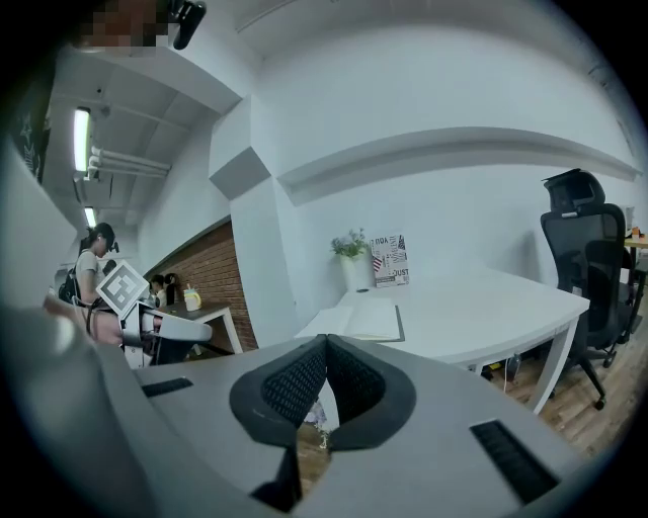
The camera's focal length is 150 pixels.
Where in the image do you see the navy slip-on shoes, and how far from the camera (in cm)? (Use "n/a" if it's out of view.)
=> n/a
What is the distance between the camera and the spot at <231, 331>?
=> ~106.3 centimetres.
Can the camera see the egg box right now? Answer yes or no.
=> No.
